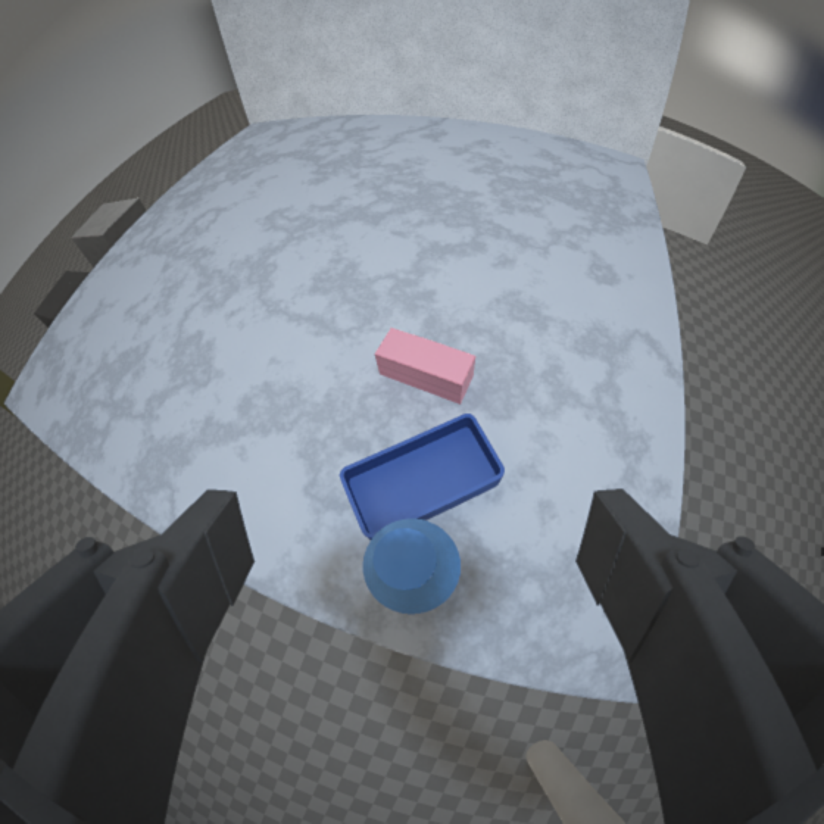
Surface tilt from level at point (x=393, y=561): 0°
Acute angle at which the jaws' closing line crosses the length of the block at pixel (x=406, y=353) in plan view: 25°
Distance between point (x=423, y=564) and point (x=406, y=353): 0.23 m
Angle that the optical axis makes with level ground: 63°
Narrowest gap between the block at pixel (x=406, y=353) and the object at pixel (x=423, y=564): 0.14 m
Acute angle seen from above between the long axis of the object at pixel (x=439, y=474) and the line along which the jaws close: 25°
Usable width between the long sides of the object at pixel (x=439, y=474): 0.06 m
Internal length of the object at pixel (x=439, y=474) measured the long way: 0.13 m
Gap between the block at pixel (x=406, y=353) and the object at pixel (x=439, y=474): 0.02 m
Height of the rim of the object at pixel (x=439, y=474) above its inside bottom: 0.02 m
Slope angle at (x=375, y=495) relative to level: 0°
